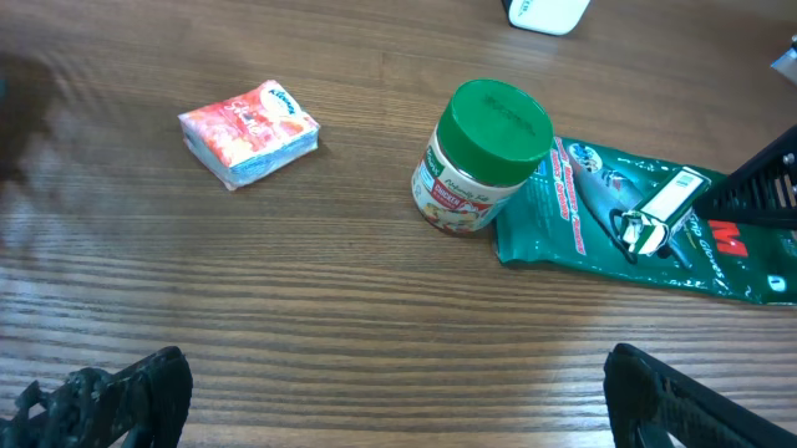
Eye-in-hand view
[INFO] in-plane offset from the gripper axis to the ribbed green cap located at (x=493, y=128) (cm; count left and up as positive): -5.4, 2.0
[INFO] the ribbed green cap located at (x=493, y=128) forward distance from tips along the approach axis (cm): 15.9
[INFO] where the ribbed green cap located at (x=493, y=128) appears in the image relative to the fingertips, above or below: above
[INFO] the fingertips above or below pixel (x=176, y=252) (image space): below
